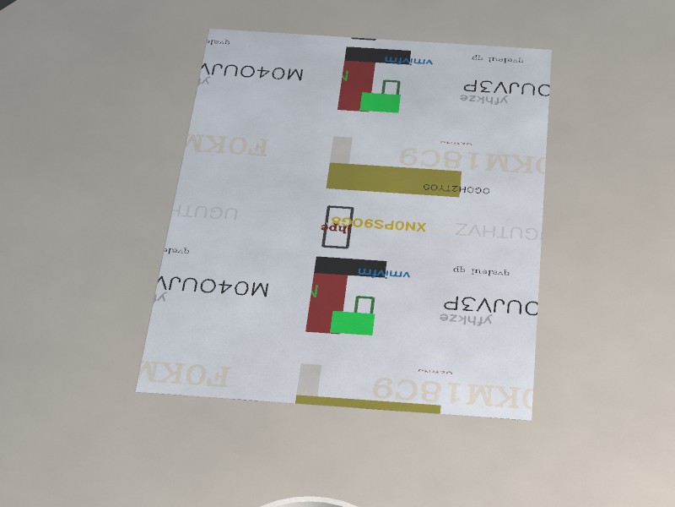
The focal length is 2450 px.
The estimated depth of the point at (143, 355) from the camera is 1.3 meters.
The estimated depth of the point at (373, 79) from the camera is 1.5 meters.
The estimated depth of the point at (586, 346) from the camera is 1.3 meters.
The estimated depth of the point at (471, 204) from the camera is 1.4 meters.
The estimated depth of the point at (444, 77) from the camera is 1.5 meters.
The estimated depth of the point at (433, 316) from the camera is 1.3 meters.
The camera sees the point at (507, 437) at a depth of 1.3 meters.
